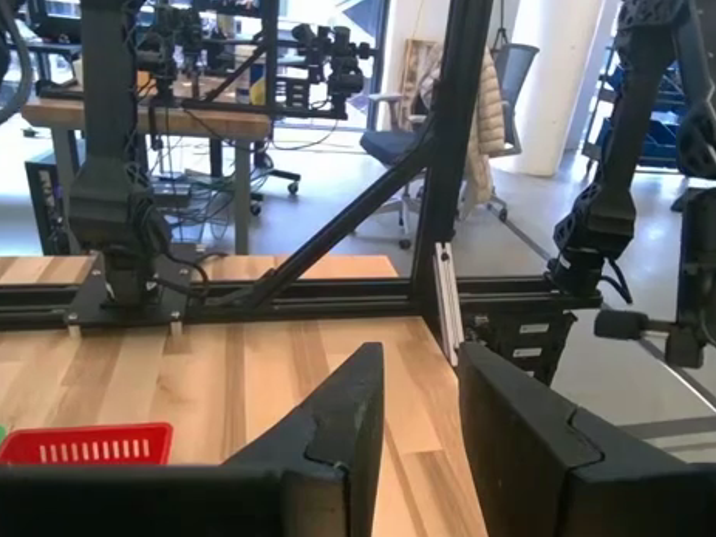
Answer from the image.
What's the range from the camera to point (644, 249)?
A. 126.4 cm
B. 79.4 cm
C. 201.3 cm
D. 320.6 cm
D. 320.6 cm
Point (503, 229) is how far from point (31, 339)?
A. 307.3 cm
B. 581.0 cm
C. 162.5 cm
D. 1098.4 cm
A. 307.3 cm
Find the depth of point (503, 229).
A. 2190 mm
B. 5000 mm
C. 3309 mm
C. 3309 mm
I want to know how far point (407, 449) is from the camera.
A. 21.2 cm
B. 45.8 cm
B. 45.8 cm
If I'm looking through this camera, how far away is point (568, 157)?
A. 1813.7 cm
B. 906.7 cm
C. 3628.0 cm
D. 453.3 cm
D. 453.3 cm
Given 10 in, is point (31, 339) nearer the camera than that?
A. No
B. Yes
A. No
